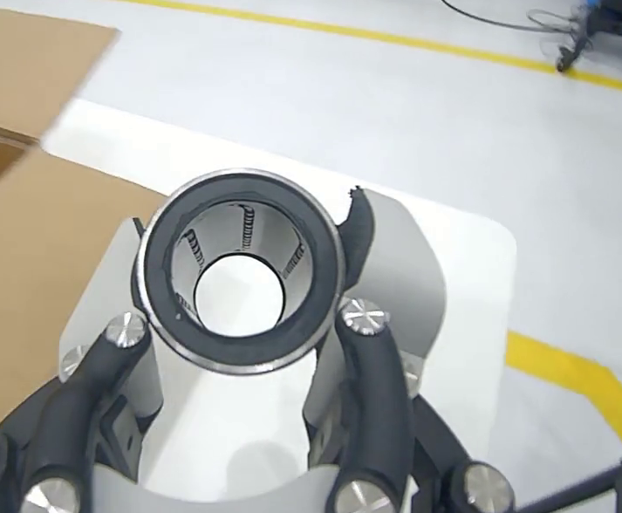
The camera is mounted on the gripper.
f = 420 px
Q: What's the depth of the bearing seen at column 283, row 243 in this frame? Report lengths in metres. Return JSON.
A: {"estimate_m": 0.12}
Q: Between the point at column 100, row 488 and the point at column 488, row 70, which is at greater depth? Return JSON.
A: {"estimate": "point at column 488, row 70"}
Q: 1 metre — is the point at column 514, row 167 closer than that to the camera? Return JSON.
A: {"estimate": false}
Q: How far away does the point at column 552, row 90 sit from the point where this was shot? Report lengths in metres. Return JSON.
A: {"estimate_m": 1.83}
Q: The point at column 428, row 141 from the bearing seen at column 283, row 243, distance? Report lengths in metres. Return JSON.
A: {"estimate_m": 1.55}
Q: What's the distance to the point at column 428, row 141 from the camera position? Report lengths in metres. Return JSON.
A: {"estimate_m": 1.55}
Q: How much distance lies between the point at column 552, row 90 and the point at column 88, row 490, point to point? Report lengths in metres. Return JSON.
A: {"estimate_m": 2.16}
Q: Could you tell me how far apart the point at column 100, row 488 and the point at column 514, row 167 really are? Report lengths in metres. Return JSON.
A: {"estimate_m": 1.64}
